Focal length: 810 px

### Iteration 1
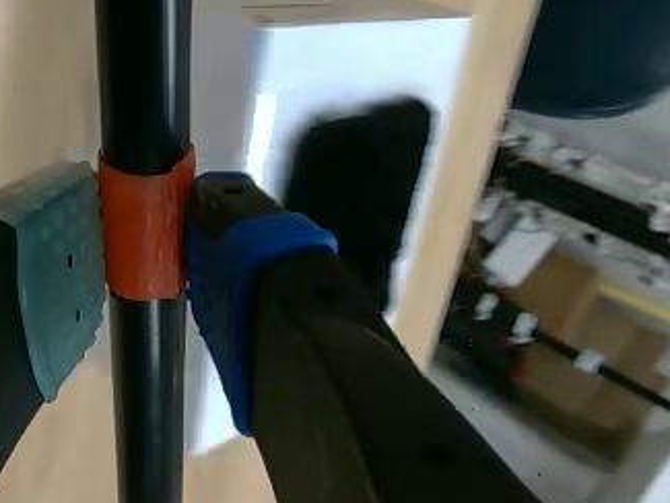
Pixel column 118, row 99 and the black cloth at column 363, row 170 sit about 18.2 cm from each other.
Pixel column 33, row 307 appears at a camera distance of 9.3 cm.

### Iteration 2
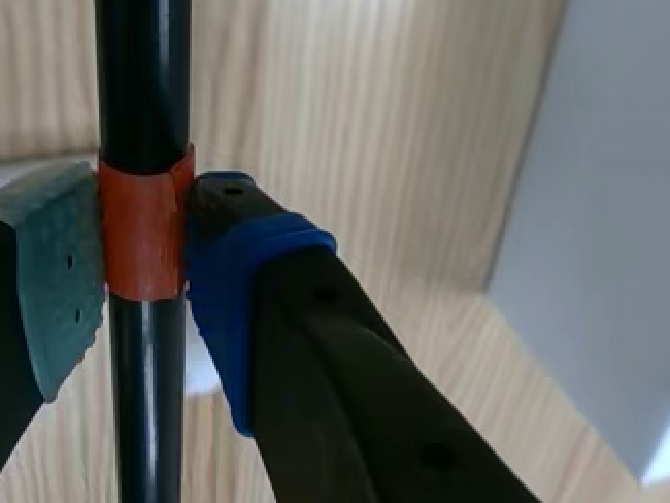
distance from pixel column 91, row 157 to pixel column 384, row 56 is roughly 7.9 cm
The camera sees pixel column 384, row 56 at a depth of 20.8 cm.

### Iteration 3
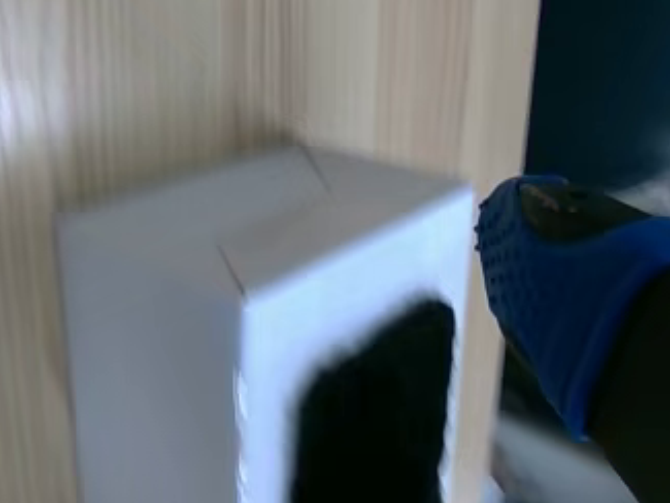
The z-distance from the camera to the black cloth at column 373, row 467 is 24.6 cm.
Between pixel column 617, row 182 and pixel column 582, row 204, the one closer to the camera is pixel column 582, row 204.
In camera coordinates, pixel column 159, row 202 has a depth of 24.5 cm.
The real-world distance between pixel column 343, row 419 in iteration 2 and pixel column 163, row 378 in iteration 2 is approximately 6.0 cm.
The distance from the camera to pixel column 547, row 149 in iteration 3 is 49.6 cm.
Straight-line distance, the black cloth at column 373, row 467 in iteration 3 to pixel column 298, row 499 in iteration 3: 3.0 cm.
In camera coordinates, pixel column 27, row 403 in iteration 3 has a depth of 24.2 cm.
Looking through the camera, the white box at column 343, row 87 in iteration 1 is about 25.4 cm away.
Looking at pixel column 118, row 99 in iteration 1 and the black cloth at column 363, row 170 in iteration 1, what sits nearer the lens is pixel column 118, row 99 in iteration 1.
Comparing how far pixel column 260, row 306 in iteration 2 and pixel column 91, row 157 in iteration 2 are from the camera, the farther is pixel column 91, row 157 in iteration 2.
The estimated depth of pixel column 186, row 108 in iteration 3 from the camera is 25.9 cm.
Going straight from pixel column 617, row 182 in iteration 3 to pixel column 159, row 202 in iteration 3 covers 33.8 cm.
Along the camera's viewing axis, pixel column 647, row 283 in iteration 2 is 21.2 cm out.
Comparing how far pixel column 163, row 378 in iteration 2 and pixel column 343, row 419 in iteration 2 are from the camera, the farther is pixel column 163, row 378 in iteration 2.
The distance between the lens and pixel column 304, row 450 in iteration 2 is 8.2 cm.
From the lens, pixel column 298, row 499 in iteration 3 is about 22.6 cm away.
